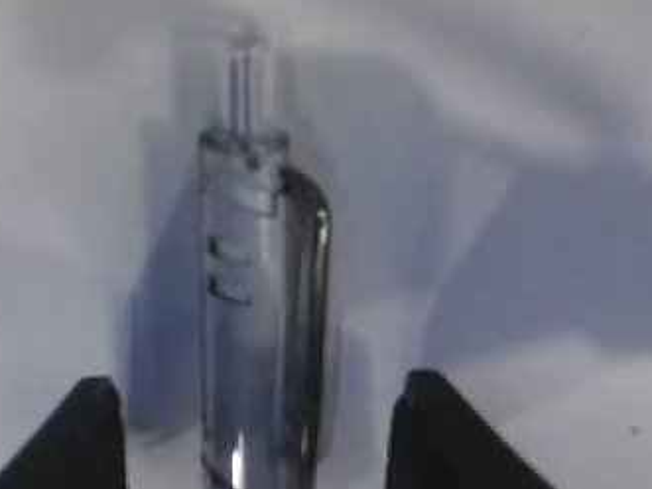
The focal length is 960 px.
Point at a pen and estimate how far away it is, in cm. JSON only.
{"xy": [264, 211], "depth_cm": 11.3}
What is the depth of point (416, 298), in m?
0.12
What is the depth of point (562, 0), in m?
0.11
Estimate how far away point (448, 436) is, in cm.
9.8
